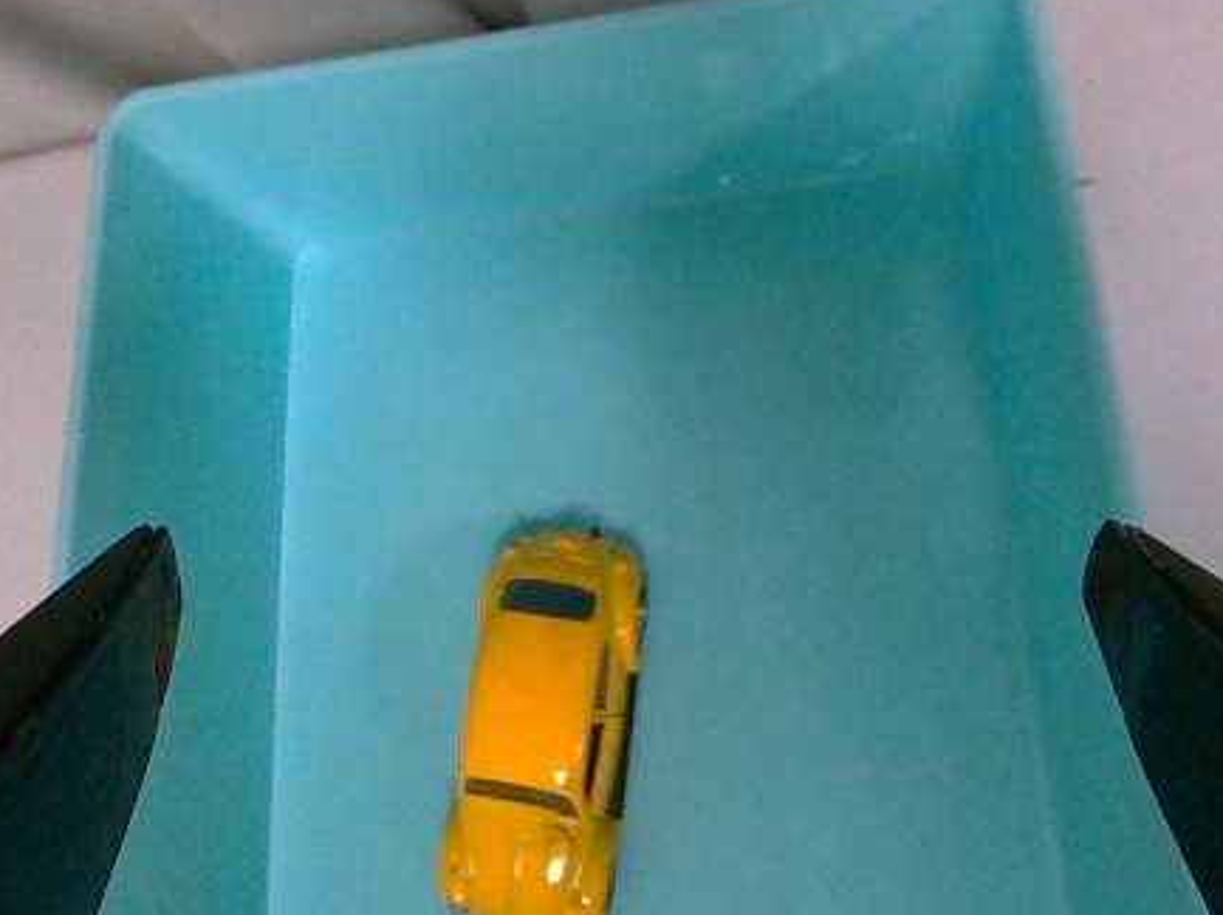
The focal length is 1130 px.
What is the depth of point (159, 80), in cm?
38.9
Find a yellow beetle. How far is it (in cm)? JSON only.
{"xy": [529, 840], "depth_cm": 28.8}
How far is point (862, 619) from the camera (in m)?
0.314
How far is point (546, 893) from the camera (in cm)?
28.6
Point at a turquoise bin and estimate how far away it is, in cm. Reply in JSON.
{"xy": [718, 280], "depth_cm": 35.4}
